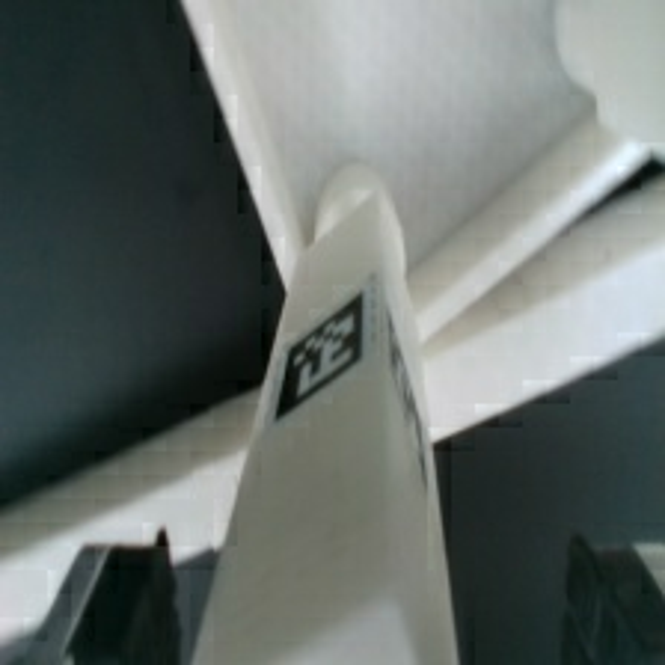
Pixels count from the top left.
Question: Tell me the distance between the camera and the spot at pixel (544, 592). Answer in meters.
Answer: 0.239 m

Question: Check whether the spot at pixel (616, 99) lies at a greater depth than the spot at pixel (138, 470).
Answer: no

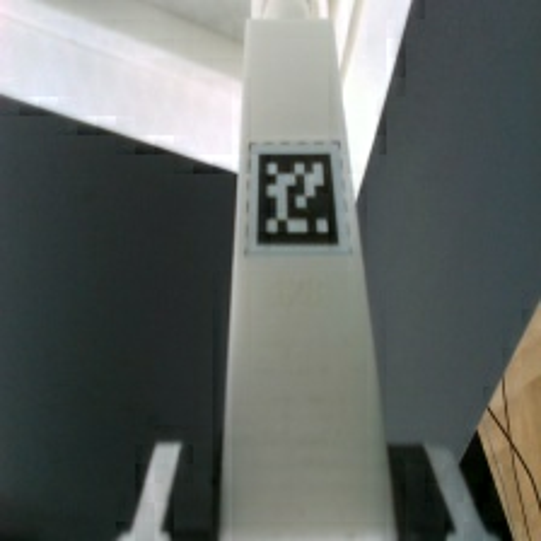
Question: Tell me the distance between the camera and the spot at pixel (13, 486). Answer in meters.
Answer: 0.308 m

Question: Check whether the spot at pixel (423, 421) lies at a greater depth than the spot at pixel (6, 126).
Answer: yes

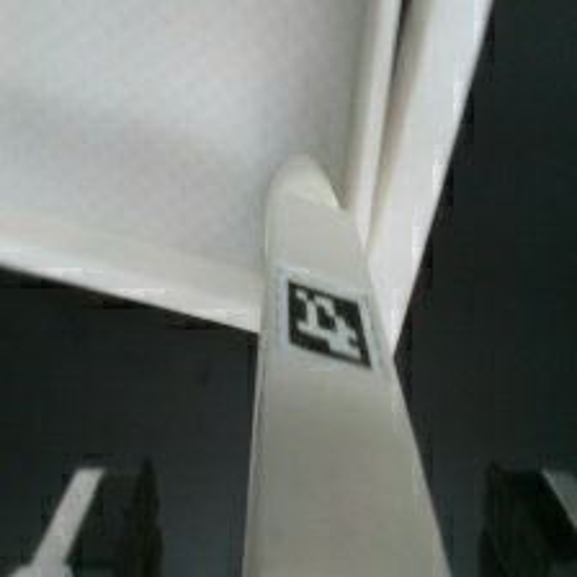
Question: Tell me the distance between the camera and the spot at pixel (560, 266). Answer in meters.
Answer: 0.209 m

Question: Check whether the spot at pixel (261, 148) lies at a greater depth than the spot at pixel (297, 284).
Answer: yes

